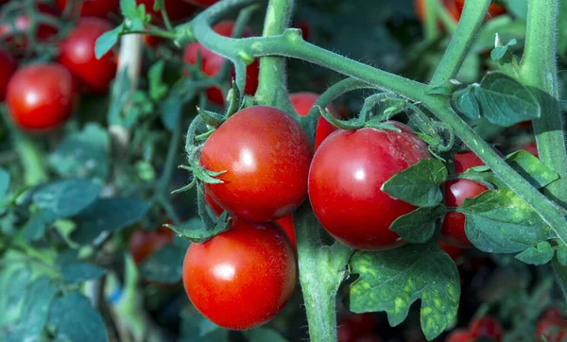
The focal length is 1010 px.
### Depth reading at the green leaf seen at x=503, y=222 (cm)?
48.2 cm.

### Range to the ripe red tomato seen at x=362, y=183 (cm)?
46.7 cm.

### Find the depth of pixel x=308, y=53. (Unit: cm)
50.4 cm.

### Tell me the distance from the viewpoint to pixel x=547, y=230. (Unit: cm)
48.0 cm.

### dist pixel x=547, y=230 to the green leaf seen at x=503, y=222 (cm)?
2.1 cm.

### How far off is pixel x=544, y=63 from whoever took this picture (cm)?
50.2 cm.

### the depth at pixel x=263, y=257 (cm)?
51.7 cm.

